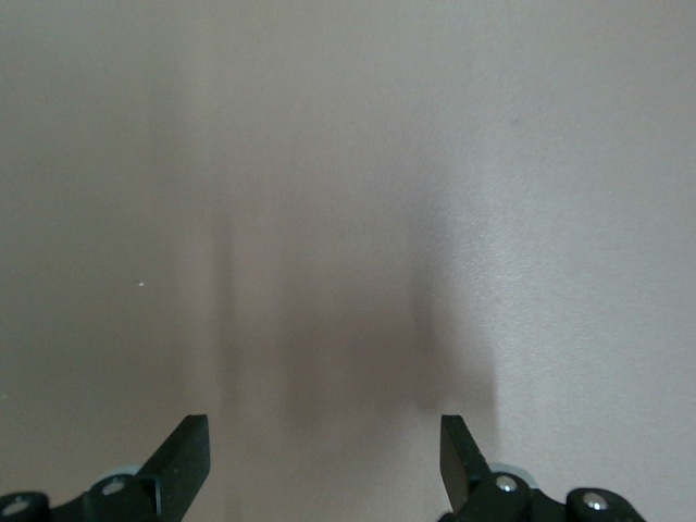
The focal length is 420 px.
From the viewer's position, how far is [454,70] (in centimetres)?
18.4

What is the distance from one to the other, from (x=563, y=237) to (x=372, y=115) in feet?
0.32

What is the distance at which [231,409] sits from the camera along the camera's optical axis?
0.19 metres

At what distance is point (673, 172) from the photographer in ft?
0.55

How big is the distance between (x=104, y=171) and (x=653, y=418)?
0.885 feet

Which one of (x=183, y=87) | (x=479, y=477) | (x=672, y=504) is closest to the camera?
(x=479, y=477)

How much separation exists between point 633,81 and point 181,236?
0.21 metres

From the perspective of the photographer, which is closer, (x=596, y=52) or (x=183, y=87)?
(x=596, y=52)

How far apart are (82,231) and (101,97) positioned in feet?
0.22

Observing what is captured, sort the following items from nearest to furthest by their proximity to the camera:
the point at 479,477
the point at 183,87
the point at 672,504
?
the point at 479,477
the point at 672,504
the point at 183,87

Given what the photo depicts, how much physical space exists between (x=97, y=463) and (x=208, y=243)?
0.12 m

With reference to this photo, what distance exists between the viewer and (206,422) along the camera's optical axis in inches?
5.93

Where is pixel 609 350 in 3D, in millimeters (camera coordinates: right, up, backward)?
(106, -35, -171)

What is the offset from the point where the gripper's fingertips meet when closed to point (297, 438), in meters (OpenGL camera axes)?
(-0.014, -0.016, -0.025)

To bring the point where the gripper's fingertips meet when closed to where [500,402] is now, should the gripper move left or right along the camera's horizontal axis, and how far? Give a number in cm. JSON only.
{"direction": "right", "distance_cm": 7.3}

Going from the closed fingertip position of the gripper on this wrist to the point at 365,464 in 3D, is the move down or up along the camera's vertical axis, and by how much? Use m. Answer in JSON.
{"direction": "down", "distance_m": 0.025}

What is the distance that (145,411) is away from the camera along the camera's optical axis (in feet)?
0.66

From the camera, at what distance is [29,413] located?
0.21m

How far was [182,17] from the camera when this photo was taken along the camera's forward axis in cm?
20.4

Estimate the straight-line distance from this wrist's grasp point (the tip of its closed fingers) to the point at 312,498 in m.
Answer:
0.05

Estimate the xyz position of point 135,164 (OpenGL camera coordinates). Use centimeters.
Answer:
(-10.6, 5.0, -20.6)

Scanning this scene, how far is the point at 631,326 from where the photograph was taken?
0.17 metres

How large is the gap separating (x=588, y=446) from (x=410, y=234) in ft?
0.37

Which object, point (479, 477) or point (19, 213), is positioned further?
point (19, 213)

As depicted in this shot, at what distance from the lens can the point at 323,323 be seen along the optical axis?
18.9cm

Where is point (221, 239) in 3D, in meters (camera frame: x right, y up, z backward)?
(-0.061, 0.012, -0.198)

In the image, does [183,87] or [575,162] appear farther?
[183,87]
